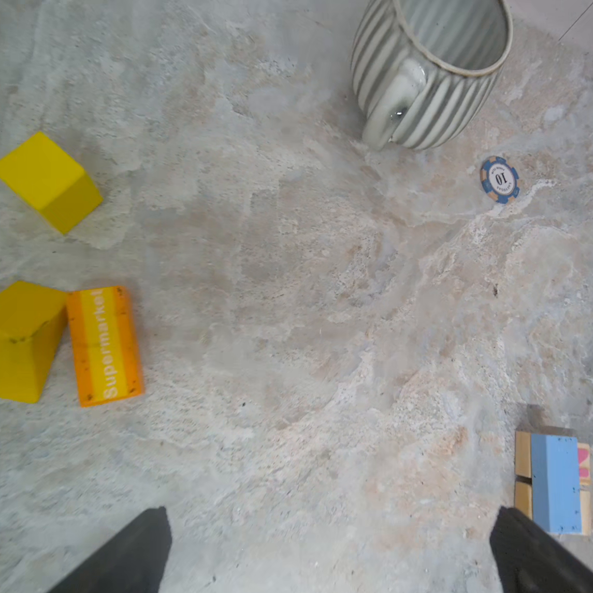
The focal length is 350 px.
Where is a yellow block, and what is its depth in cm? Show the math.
Location: (101, 327)
Edges: (95, 289), (113, 400)
Span in the image = sqrt((113 - 95)^2 + (400 - 289)^2) = 112 px
Real span ≈ 5.7 cm
Depth = focal length * real span / span in the image = 350 * 5.7 / 112 = 17.8 cm
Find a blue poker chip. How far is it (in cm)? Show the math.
Location: (499, 178)
Edges: (487, 159), (511, 198)
Span in the image = sqrt((511 - 487)^2 + (198 - 159)^2) = 46 px
Real span ≈ 3.8 cm
Depth = focal length * real span / span in the image = 350 * 3.8 / 46 = 28.9 cm
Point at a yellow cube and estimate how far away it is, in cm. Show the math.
Location: (39, 171)
Edges: (29, 203), (70, 157)
Span in the image = sqrt((70 - 29)^2 + (203 - 157)^2) = 62 px
Real span ≈ 3.0 cm
Depth = focal length * real span / span in the image = 350 * 3.0 / 62 = 16.9 cm
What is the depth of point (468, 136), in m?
0.307
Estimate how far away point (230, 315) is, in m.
0.223
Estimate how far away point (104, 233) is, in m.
0.209
